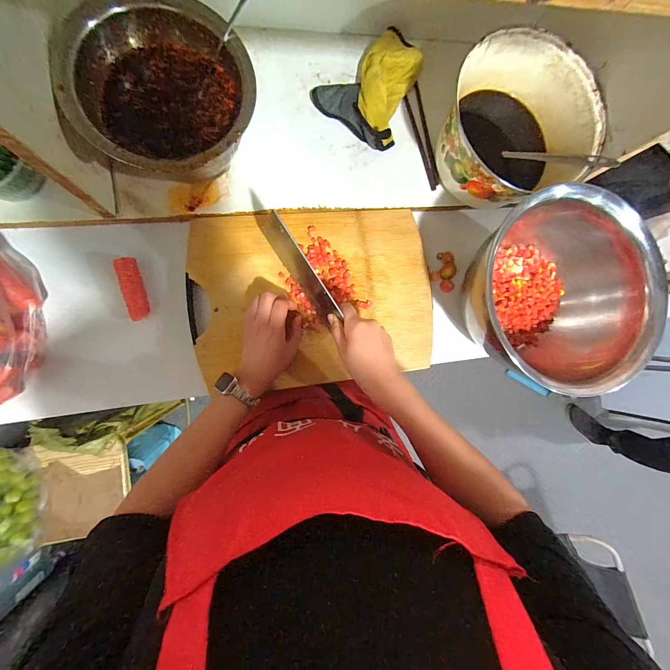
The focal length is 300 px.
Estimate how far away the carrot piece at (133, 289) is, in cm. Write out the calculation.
Edge pixels: (121, 257), (141, 320)
Physical span ≈ 9.7 cm
Span in pixels = √((141 − 121)² + (320 − 257)²) = 66 px
Distance from the camera = focal length × physical span ÷ span in pixels = 300 × 9.7 ÷ 66 = 44.1 cm
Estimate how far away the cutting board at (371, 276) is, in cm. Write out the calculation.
Edge pixels: (188, 277), (429, 277)
Physical span ≈ 38.9 cm
Span in pixels = 429 − 188 = 241 px
Distance from the camera = focal length × physical span ÷ span in pixels = 300 × 38.9 ÷ 241 = 48.4 cm
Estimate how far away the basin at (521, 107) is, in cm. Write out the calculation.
Edge pixels: (514, 27), (514, 204)
Physical span ≈ 28.3 cm
Span in pixels = 204 − 27 = 177 px
Distance from the camera = focal length × physical span ÷ span in pixels = 300 × 28.3 ÷ 177 = 48.0 cm
